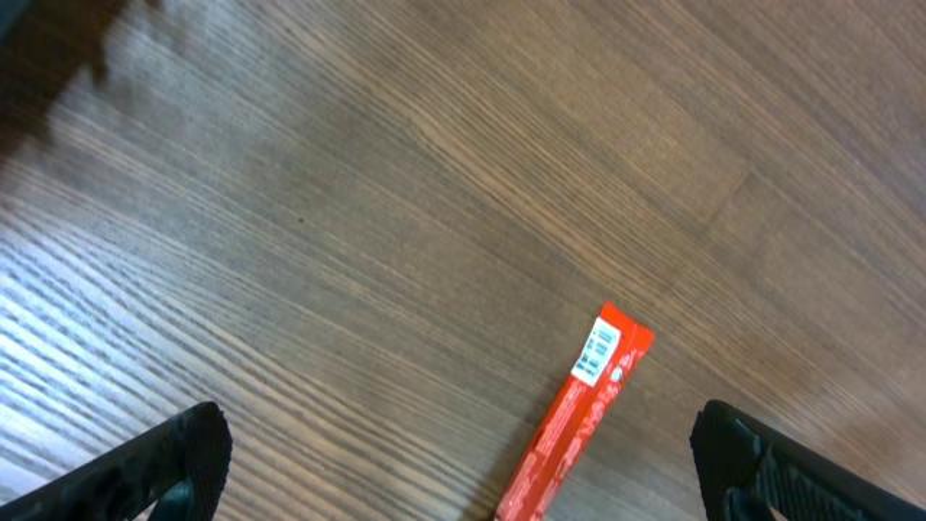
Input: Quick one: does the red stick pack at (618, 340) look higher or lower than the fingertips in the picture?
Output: The red stick pack at (618, 340) is higher in the picture.
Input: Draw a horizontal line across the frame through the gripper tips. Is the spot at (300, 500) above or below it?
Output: In the frame, the spot at (300, 500) is below the gripper tips.
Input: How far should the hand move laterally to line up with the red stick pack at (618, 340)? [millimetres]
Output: For the red stick pack at (618, 340): 83 mm to the right.
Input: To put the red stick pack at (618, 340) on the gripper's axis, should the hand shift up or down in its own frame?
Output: In the end effector's frame, the vertical direction toward the red stick pack at (618, 340) is down.
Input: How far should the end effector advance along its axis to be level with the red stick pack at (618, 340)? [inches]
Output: 5 in more.
